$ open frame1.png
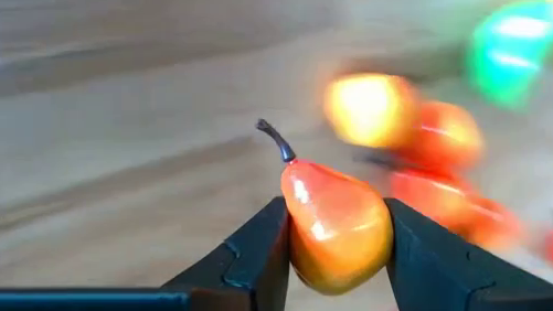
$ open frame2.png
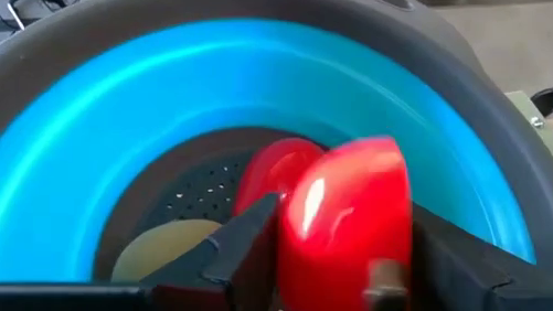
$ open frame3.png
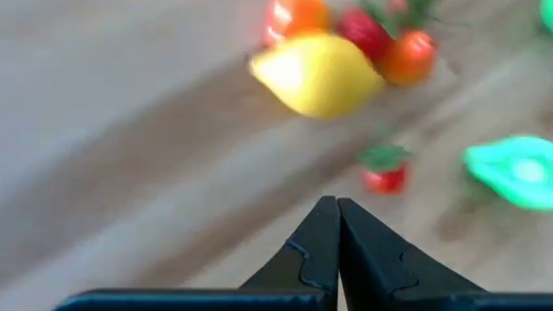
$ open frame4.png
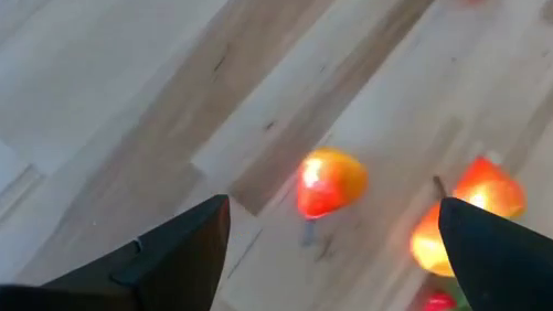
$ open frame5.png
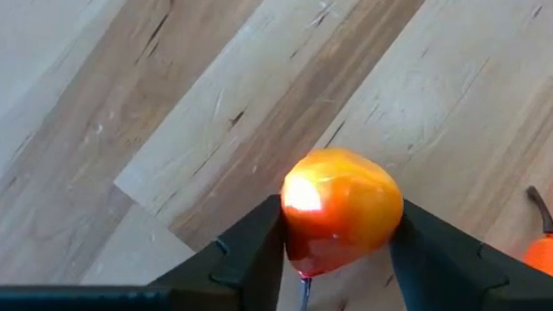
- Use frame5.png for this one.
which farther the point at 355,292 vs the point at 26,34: point at 26,34
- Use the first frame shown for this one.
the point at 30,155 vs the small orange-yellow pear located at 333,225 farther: point at 30,155
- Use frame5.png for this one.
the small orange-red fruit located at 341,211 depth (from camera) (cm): 8
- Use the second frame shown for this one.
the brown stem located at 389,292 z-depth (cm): 7
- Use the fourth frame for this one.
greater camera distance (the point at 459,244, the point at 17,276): point at 17,276
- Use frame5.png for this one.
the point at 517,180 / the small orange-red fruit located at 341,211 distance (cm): 6
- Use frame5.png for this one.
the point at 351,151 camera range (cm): 11
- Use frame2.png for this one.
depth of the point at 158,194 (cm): 17
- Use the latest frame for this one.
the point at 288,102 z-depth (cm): 11
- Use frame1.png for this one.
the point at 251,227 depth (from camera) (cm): 8
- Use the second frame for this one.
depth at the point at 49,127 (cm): 12
